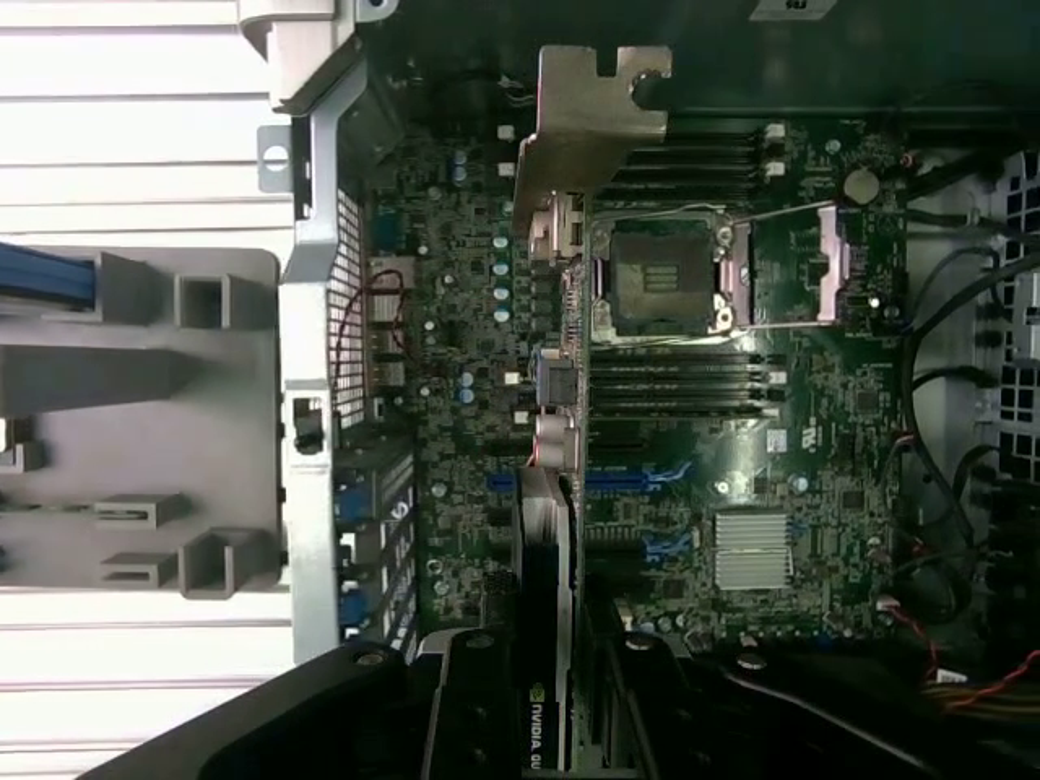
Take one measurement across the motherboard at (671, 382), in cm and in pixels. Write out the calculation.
Actual size ≈ 28.5 cm
Endpoints: (407, 390), (896, 377)
Size in pixels = √((896 − 407)² + (390 − 377)²) = 489 px
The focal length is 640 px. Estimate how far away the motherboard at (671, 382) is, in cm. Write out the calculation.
Distance from the camera = focal length × actual size ÷ size in pixels = 640 × 28.5 ÷ 489 = 37.3 cm
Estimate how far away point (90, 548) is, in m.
0.389
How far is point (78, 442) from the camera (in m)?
0.387
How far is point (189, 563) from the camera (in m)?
0.355
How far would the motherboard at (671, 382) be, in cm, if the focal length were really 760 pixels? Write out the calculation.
Distance from the camera = focal length × actual size ÷ size in pixels = 760 × 28.5 ÷ 489 = 44.3 cm
